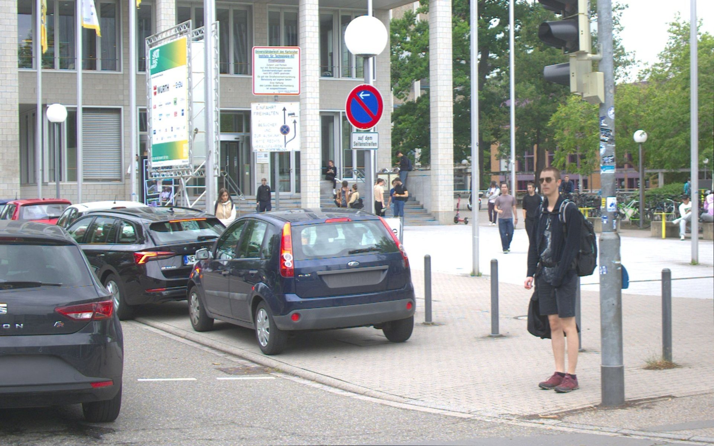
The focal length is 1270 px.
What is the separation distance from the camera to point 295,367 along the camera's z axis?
12.5 meters

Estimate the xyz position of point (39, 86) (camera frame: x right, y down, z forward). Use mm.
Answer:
(-11813, -4920, 47749)

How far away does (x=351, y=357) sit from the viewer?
12.8 m

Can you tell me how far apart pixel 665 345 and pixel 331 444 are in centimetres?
563

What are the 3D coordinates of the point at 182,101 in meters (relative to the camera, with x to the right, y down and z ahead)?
(-4.20, -2.82, 31.00)

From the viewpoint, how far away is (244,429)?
8.93 metres

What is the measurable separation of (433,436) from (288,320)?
4364 mm

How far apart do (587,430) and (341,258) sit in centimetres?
455

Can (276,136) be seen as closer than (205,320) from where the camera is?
No

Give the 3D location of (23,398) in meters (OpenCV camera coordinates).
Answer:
(-2.03, 1.10, 7.80)

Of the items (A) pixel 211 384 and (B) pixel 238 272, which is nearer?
(A) pixel 211 384

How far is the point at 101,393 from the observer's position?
8103 millimetres

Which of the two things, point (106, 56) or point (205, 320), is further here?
point (106, 56)

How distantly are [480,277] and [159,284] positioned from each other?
997cm

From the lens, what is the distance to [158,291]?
16.5 metres

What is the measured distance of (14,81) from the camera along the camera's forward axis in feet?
138

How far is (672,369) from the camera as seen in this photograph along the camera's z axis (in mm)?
10945

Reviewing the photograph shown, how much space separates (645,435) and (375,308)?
474 centimetres

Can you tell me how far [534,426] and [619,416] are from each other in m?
0.68

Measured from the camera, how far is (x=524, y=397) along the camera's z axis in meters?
10.1

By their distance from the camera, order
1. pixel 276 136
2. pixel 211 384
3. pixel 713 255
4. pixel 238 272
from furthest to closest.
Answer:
pixel 276 136, pixel 713 255, pixel 238 272, pixel 211 384

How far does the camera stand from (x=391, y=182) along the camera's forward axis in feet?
143

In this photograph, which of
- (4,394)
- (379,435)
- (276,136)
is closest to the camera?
(4,394)
